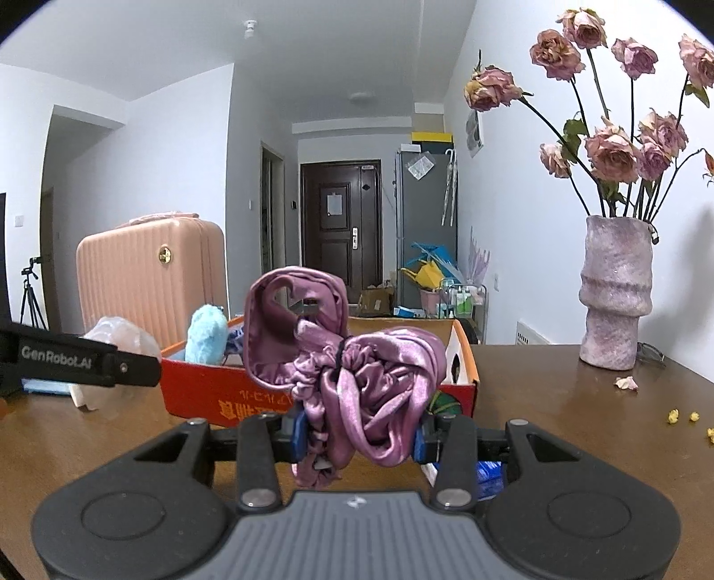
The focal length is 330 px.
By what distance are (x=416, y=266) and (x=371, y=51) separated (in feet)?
6.671

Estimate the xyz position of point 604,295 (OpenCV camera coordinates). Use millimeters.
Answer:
(372, -41, 399)

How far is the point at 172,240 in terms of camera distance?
1.484 feet

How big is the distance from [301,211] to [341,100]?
177.1 centimetres

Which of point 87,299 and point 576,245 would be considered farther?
point 576,245

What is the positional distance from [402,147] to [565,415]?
2.956 metres

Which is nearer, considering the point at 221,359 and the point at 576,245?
the point at 221,359

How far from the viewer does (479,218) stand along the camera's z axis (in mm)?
2092

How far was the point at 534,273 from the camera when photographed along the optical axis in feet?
4.023

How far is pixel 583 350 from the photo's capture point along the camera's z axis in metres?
0.469

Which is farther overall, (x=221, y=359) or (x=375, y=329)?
(x=375, y=329)

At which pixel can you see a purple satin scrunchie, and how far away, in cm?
[357, 370], 11.9 cm

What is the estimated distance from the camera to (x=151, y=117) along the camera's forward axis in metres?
2.359

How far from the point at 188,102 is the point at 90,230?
1761 millimetres

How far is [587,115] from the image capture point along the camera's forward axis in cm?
64.1

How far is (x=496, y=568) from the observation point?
0.122 ft

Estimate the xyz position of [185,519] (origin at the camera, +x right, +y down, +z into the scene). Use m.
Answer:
(-0.030, 0.034, 0.045)

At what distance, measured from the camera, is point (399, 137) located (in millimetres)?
4182
